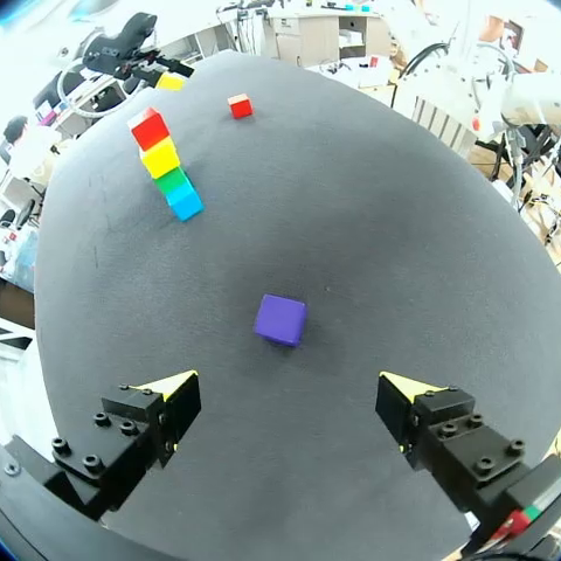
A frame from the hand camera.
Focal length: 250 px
How wide is the purple cube located at (x=279, y=321) where the fingers would close on it? Give it in mm. Roughly 33 mm
What's the camera depth reading for the purple cube located at (x=279, y=321)? Give it in mm. Roughly 172 mm
Can you measure the purple cube located at (x=279, y=321) to the small red plastic cube located at (x=241, y=105)? Give it in mm. Roughly 334 mm
